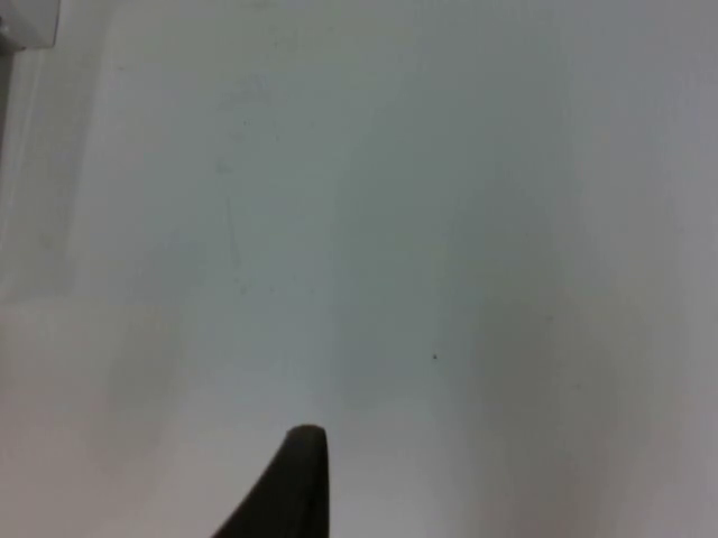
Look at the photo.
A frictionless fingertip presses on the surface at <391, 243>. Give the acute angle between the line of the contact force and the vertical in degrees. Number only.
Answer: 0
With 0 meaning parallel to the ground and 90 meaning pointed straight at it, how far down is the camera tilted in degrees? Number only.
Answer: 71
